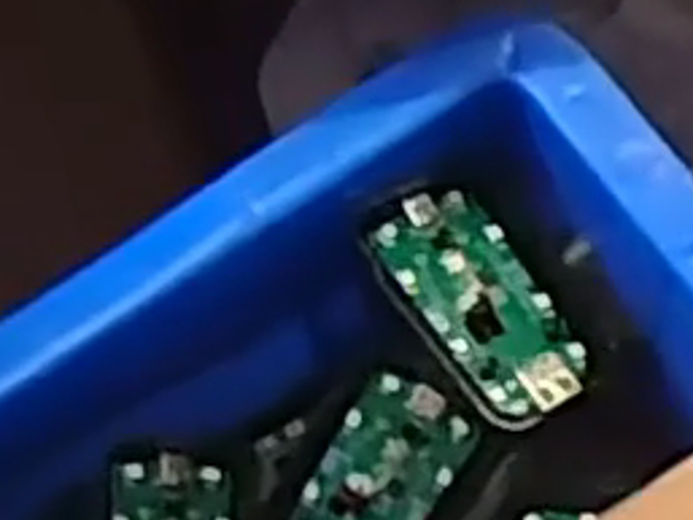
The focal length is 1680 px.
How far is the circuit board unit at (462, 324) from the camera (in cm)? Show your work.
Opposite edges: (400, 196), (557, 412)
Actual size ≈ 6.8 cm
Apparent size = √((557 - 400)² + (412 - 196)²) = 267 px
Distance from the camera = focal length · actual size / apparent size = 1680 · 6.8 / 267 = 42.8 cm
